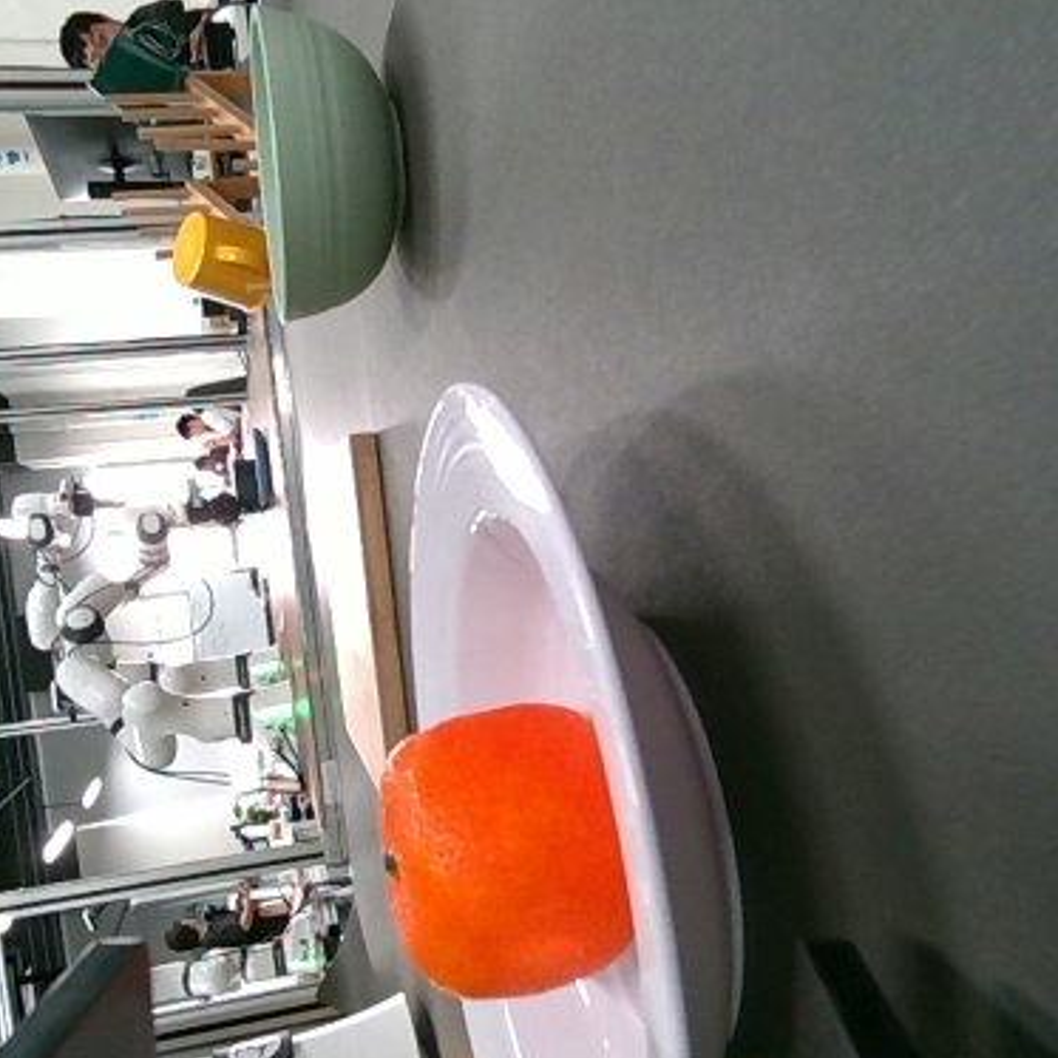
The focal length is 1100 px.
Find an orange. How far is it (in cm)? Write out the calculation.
Location: (497, 809)
Edges: (473, 716), (528, 991)
Apparent size = √((528 - 473)² + (991 - 716)²) = 280 px
Actual size ≈ 6.2 cm
Depth = focal length × actual size / apparent size = 1100 × 6.2 / 280 = 24.4 cm
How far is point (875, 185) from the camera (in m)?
0.145
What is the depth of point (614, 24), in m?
0.226
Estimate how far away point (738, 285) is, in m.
0.186
